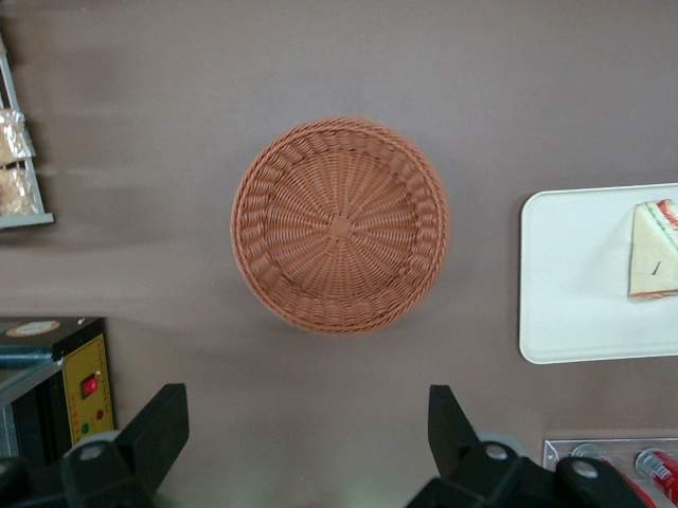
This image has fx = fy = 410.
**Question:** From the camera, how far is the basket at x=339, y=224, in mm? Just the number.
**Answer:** 588

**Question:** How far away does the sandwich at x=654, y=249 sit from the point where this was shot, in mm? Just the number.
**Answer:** 573

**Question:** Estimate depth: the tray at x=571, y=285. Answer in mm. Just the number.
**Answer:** 617

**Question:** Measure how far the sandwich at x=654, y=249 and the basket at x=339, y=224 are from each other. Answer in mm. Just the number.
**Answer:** 444

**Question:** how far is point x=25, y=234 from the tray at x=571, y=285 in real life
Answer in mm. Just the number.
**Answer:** 817

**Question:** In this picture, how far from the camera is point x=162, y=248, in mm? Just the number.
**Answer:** 608

